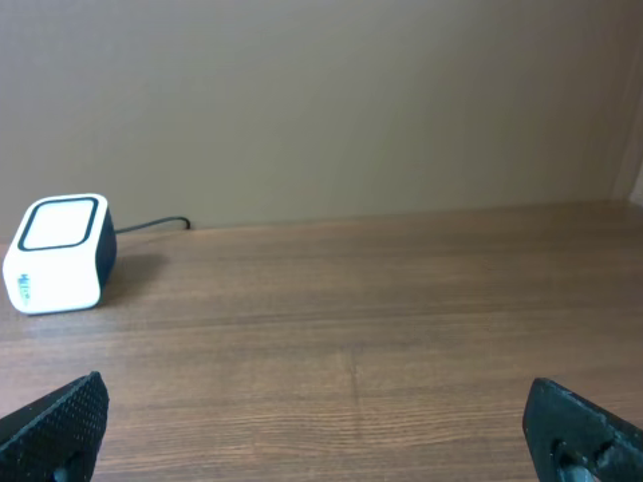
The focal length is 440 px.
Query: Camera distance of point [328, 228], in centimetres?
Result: 60.9
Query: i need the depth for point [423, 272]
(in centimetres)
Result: 49.2
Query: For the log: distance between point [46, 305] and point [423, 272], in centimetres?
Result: 40.1
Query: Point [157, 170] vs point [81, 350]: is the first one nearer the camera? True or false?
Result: false
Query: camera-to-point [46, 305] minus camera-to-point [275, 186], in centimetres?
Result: -17.1
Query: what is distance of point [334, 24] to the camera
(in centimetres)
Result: 52.2
